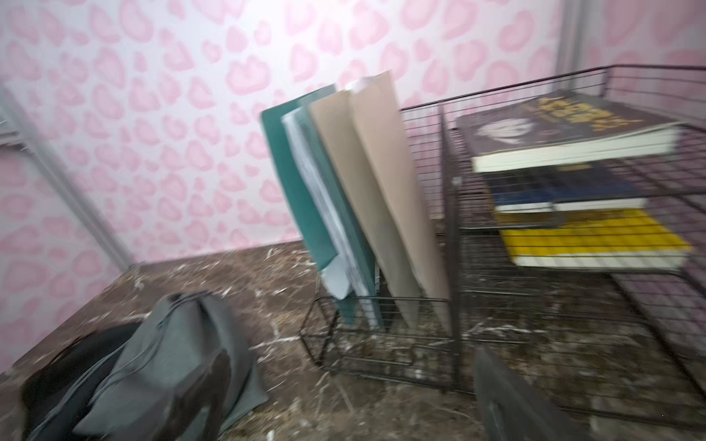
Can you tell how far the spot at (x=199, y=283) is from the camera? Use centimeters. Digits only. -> 59.2
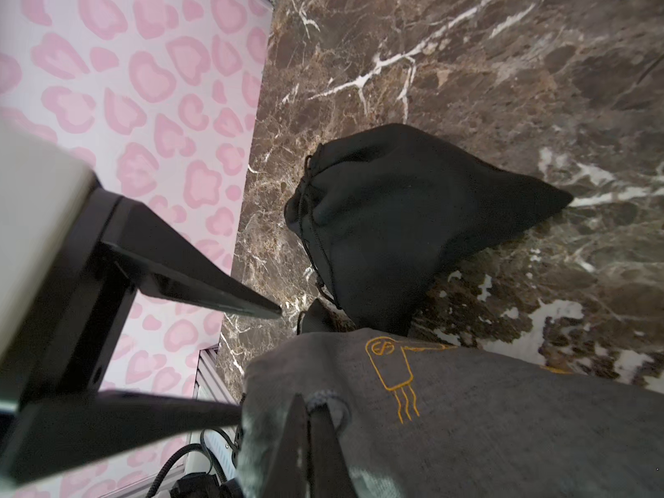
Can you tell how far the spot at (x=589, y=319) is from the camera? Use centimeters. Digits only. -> 19.7
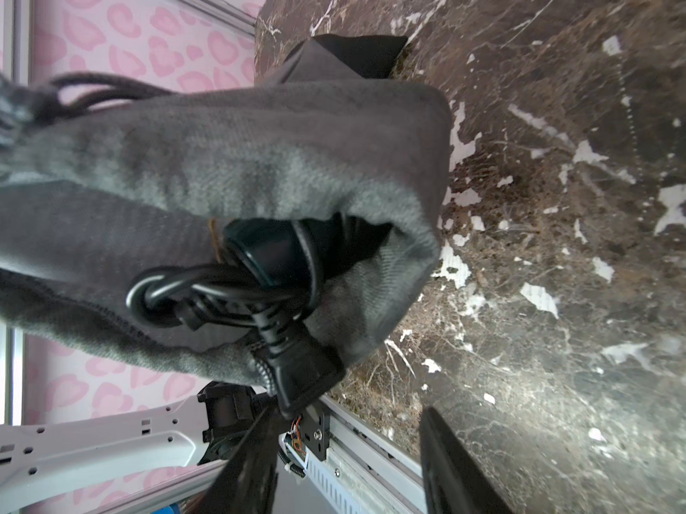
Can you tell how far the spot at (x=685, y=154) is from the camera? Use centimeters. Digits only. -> 14.3
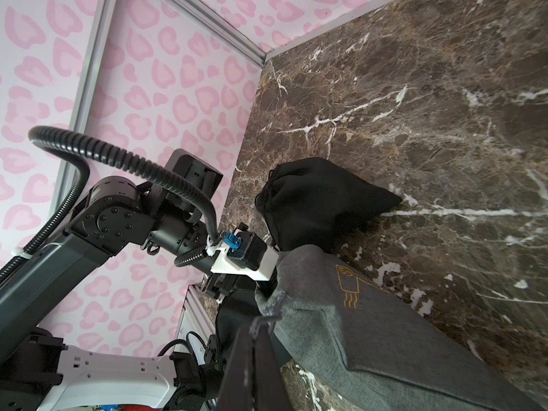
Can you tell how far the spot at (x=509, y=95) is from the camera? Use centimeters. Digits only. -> 27.0
